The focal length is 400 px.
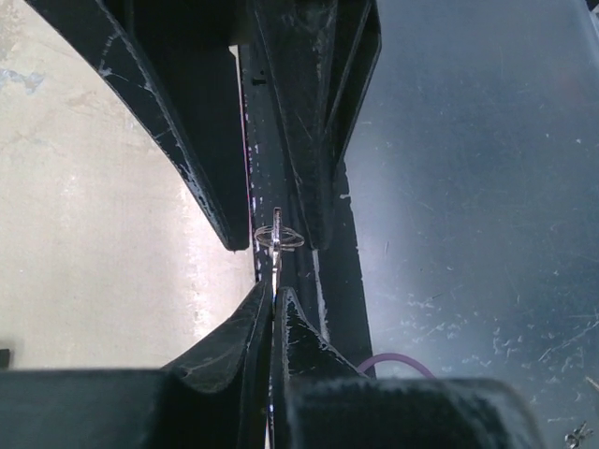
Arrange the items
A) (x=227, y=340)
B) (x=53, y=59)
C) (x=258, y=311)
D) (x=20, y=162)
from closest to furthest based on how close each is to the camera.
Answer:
1. (x=227, y=340)
2. (x=258, y=311)
3. (x=20, y=162)
4. (x=53, y=59)

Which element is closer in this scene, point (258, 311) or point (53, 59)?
point (258, 311)

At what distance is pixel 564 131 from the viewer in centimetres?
51.7

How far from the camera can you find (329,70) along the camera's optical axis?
4.23 inches

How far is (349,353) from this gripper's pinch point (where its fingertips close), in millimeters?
286

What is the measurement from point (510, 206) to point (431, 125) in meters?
0.134

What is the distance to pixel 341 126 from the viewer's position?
5.42 inches

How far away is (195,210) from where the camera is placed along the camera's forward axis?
445 millimetres

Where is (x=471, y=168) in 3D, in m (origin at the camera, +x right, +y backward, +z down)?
(0.207, -0.486, -0.067)

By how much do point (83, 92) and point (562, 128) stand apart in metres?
0.600

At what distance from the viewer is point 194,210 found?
44.5 cm

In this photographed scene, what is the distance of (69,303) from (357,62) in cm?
39.2

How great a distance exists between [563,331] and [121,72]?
0.496 metres

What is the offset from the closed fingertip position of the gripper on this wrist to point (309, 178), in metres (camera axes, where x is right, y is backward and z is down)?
(0.012, 0.033, -0.039)

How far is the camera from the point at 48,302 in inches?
15.76

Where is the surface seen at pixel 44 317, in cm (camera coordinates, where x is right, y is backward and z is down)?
(-25.5, -39.6, 9.3)

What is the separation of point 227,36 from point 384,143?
36.7 cm

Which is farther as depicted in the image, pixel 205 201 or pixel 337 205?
pixel 337 205

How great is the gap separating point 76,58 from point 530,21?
24.06 inches

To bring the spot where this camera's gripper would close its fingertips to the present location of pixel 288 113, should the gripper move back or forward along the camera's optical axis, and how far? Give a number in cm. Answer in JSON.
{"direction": "back", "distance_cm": 4.5}

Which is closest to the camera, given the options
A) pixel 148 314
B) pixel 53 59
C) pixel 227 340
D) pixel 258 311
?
pixel 227 340

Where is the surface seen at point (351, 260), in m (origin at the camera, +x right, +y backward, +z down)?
(0.056, -0.437, 0.039)

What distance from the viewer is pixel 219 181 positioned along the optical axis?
0.130 m

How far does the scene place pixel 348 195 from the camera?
1.510 ft

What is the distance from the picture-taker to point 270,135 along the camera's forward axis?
478 mm

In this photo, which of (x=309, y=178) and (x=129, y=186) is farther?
(x=129, y=186)

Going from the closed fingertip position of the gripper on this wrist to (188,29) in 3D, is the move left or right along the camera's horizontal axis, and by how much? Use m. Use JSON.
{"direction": "left", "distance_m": 0.023}
